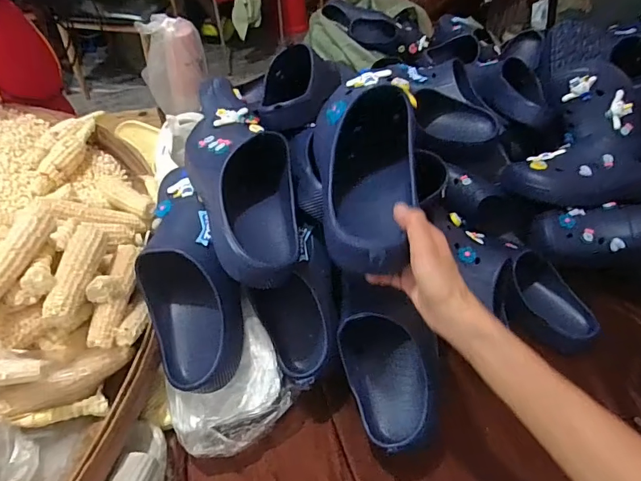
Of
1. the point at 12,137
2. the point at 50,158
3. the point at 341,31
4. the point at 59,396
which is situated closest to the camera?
the point at 59,396

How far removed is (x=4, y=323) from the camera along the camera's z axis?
0.476 meters

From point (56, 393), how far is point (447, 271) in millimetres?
454

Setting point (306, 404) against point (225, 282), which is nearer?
point (225, 282)

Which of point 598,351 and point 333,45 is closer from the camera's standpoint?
point 598,351

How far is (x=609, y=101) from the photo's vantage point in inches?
31.54

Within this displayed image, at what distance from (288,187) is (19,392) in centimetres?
38.1

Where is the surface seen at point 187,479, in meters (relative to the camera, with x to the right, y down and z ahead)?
(-0.158, 0.284, 0.527)

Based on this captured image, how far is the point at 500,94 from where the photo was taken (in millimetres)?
918

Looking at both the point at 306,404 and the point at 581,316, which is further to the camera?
the point at 581,316

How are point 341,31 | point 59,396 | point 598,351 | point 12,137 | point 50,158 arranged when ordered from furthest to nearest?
1. point 341,31
2. point 12,137
3. point 50,158
4. point 598,351
5. point 59,396

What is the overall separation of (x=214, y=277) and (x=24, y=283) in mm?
197

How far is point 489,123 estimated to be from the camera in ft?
2.619

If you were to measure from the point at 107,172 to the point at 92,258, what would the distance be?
0.421m

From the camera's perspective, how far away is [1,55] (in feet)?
3.132

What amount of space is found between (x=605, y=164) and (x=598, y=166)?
0.017 meters

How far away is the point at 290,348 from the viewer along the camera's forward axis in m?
0.577

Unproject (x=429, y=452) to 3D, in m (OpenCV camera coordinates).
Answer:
(0.134, 0.260, 0.543)

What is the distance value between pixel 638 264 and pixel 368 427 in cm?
52.8

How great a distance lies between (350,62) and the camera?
5.401 feet

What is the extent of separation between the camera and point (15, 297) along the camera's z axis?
470mm

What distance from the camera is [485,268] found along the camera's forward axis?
627 mm

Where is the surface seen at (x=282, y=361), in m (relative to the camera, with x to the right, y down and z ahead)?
(-0.048, 0.155, 0.565)
